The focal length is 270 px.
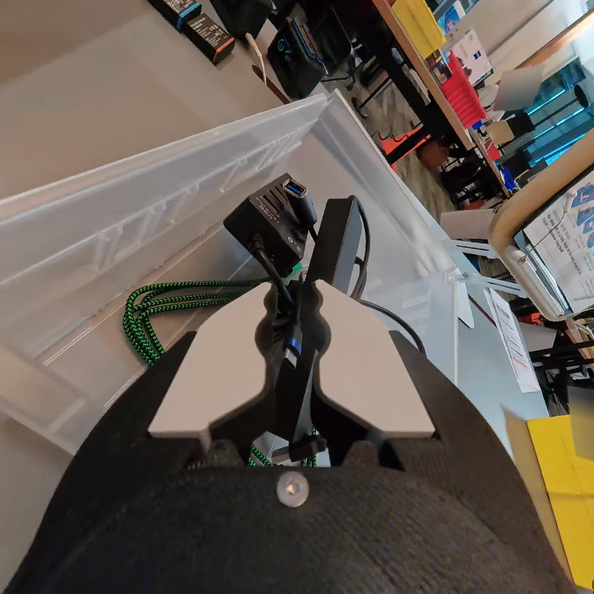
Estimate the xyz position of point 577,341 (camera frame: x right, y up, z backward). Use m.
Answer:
(2.731, -0.429, -2.656)

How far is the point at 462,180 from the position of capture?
437.5 cm

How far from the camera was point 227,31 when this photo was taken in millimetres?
357

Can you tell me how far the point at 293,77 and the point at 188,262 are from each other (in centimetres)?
34.5

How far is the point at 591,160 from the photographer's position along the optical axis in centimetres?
32.7

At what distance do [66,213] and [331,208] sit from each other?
15.6 centimetres

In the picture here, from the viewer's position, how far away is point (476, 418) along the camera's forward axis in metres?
0.066

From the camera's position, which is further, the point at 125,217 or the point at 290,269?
the point at 290,269

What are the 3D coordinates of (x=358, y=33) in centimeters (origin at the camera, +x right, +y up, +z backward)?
(31.2, 135.4, -142.9)

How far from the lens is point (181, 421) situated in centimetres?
6.5

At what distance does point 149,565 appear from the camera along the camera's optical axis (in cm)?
4.0

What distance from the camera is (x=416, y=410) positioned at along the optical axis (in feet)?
0.221

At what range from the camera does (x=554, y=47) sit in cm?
469.8

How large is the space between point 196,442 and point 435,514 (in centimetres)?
4.9

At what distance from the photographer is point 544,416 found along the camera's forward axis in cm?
71.8

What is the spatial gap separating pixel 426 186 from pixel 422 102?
2.570 metres

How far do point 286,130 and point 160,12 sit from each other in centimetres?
22.6

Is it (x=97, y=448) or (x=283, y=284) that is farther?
(x=283, y=284)

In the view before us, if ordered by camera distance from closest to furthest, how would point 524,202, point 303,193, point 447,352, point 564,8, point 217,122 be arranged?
point 303,193
point 447,352
point 217,122
point 524,202
point 564,8

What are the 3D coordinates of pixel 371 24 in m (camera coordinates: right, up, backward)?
(0.359, 1.324, -1.354)

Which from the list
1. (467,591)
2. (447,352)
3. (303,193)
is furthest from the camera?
(447,352)

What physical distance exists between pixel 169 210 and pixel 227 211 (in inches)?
3.92
